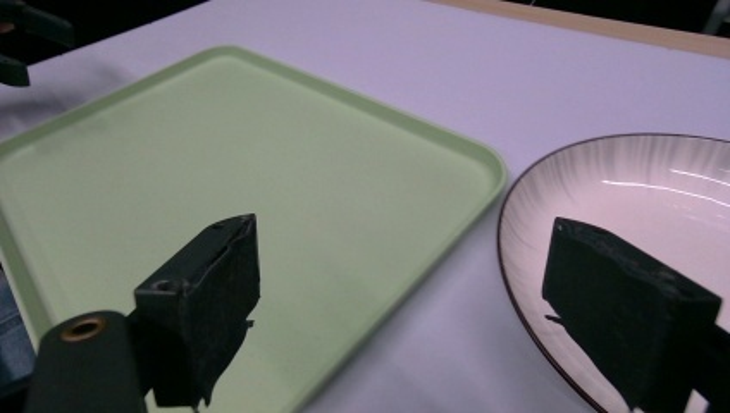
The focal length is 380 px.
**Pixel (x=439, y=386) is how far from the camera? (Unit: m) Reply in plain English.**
The z-distance from the camera to pixel (x=439, y=386) is 0.173 m.

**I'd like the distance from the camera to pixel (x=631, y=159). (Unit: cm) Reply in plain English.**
Pixel (x=631, y=159) has a depth from the camera of 22.4 cm.

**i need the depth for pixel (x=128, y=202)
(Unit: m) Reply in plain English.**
The distance between the lens and pixel (x=128, y=202) is 0.284 m.

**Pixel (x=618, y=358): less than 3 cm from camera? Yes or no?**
No

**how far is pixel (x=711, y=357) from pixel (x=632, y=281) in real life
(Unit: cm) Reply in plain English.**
A straight line from pixel (x=632, y=281) to pixel (x=711, y=357) would be 1.5 cm long.

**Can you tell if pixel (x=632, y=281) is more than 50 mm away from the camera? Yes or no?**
Yes

